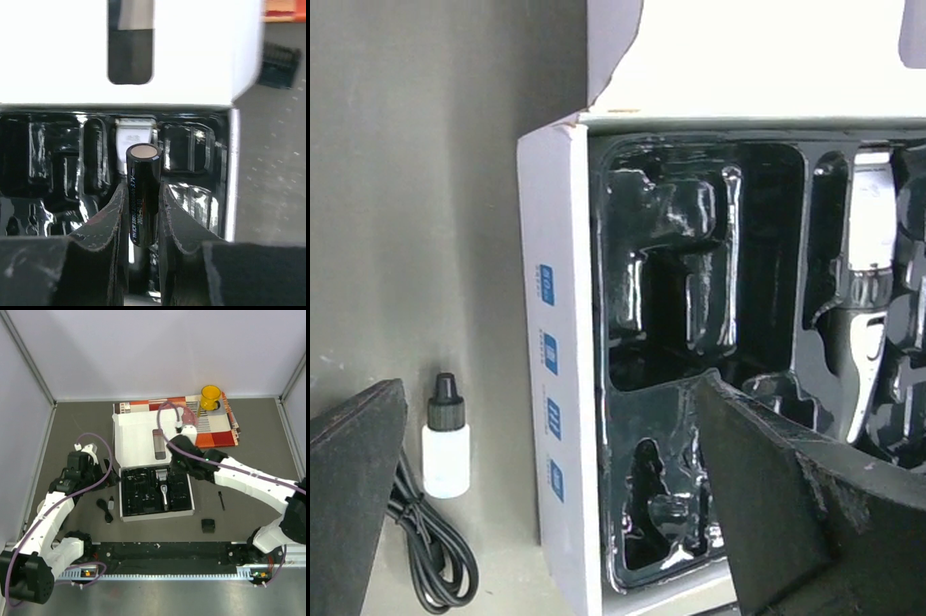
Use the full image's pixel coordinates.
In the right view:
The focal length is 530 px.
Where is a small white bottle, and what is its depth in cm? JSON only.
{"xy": [445, 439], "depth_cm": 22.6}
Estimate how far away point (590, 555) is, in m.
0.214
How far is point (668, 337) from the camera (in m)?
0.252
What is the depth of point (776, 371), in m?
0.252
